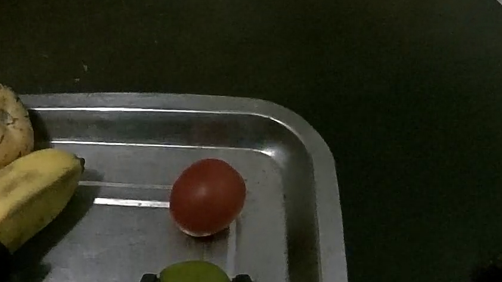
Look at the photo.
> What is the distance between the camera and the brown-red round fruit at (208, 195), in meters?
Depth: 0.172 meters.
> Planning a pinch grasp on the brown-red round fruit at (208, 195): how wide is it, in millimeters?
About 32 millimeters, judging by the image.
